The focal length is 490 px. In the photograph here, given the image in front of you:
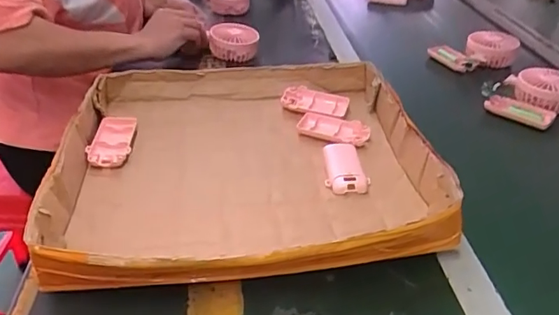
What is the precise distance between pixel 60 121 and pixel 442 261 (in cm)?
65.6

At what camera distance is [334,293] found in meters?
0.45

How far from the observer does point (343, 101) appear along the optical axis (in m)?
0.70

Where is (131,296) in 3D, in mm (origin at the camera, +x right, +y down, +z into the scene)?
(-132, 124, 439)

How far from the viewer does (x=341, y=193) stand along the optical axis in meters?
0.56

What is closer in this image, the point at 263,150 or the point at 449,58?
the point at 263,150

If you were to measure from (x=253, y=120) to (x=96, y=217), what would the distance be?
9.70 inches

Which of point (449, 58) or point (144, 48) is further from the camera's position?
point (449, 58)

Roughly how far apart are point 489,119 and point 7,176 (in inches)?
34.41

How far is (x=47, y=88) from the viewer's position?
2.565 feet

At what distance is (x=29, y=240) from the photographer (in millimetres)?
409

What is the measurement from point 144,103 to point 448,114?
481mm

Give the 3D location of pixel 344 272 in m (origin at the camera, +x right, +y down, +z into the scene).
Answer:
(0.062, 0.109, 0.467)

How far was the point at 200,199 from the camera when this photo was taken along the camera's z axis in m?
0.59

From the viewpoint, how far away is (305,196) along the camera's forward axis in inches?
21.89

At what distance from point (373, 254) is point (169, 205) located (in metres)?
0.25

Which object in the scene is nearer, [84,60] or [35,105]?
[84,60]

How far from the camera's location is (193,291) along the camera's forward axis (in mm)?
445

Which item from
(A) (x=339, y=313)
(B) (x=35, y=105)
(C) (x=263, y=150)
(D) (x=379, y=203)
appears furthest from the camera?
(B) (x=35, y=105)

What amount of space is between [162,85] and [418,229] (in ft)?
1.35

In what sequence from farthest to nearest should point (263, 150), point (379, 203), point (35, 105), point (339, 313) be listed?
point (35, 105) → point (263, 150) → point (379, 203) → point (339, 313)

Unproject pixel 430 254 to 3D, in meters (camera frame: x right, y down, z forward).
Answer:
(0.146, 0.094, 0.477)

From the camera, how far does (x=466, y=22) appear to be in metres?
1.28
